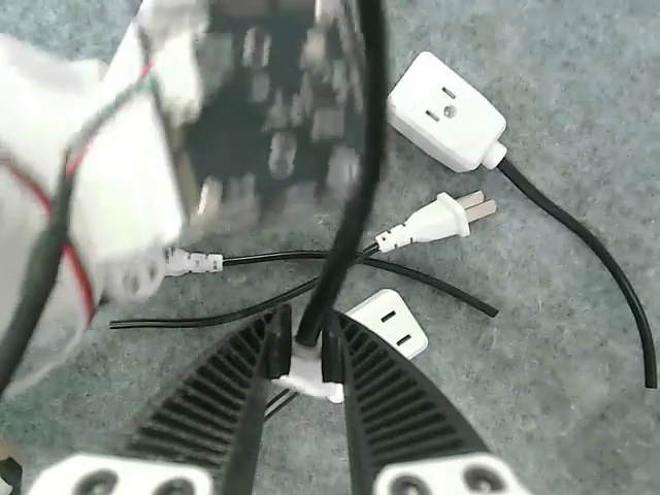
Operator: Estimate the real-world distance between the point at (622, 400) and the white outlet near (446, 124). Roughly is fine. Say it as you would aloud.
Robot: fifteen centimetres
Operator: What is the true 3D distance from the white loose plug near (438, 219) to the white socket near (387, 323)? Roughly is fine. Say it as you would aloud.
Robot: five centimetres
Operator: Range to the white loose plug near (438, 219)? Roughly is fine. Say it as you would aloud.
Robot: twenty centimetres
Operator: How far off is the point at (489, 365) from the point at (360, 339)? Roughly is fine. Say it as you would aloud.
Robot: twelve centimetres
